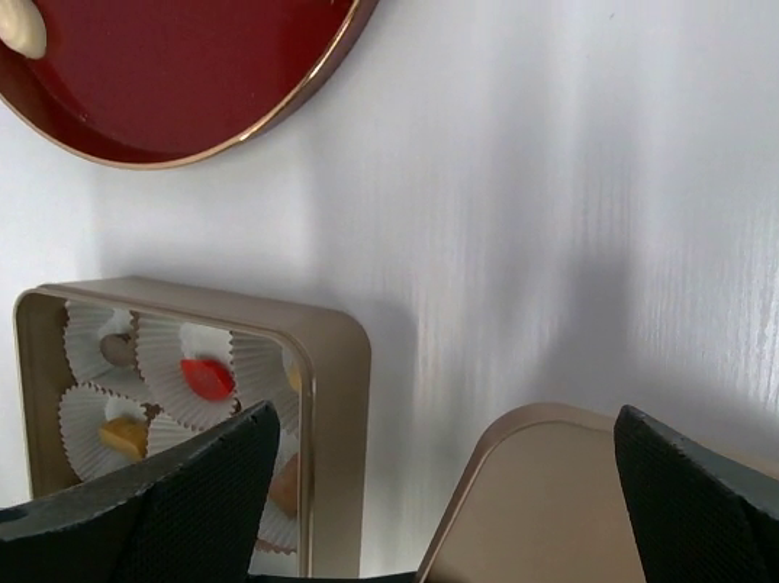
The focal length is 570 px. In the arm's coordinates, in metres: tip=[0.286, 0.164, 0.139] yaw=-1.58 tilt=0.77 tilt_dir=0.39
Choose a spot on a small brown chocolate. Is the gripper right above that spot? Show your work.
Small brown chocolate: at (115, 347)
Spot straight below the gripper: (544, 342)
Error right in the image ~ -0.250 m
Error up in the image ~ -0.017 m
Image right, in the arm's axes = (cos(yaw), sin(yaw)) = (cos(-1.58), sin(-1.58)) = (-0.009, -1.000)
Image up, in the arm's axes = (-sin(yaw), cos(yaw)) = (1.000, -0.009)
Move = error right * image right + error up * image up = -0.250 * (-0.009, -1.000) + (-0.017) * (1.000, -0.009) = (-0.015, 0.250) m
Goal = tip + move = (0.286, 0.164) + (-0.015, 0.250) = (0.271, 0.414) m
Length of the move = sqrt((-0.015)**2 + 0.250**2) = 0.250 m
Lined up (within 0.02 m)? 0.250 >= 0.02, so no
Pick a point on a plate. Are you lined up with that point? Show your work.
Plate: at (141, 83)
Spot straight below the gripper: (544, 342)
Error right in the image ~ -0.223 m
Error up in the image ~ 0.130 m
Image right, in the arm's axes = (cos(yaw), sin(yaw)) = (cos(-1.58), sin(-1.58)) = (-0.009, -1.000)
Image up, in the arm's axes = (-sin(yaw), cos(yaw)) = (1.000, -0.009)
Move = error right * image right + error up * image up = -0.223 * (-0.009, -1.000) + 0.130 * (1.000, -0.009) = (0.132, 0.222) m
Goal = tip + move = (0.286, 0.164) + (0.132, 0.222) = (0.418, 0.386) m
Length of the move = sqrt(0.132**2 + 0.222**2) = 0.258 m
Lined up (within 0.02 m)? 0.258 >= 0.02, so no
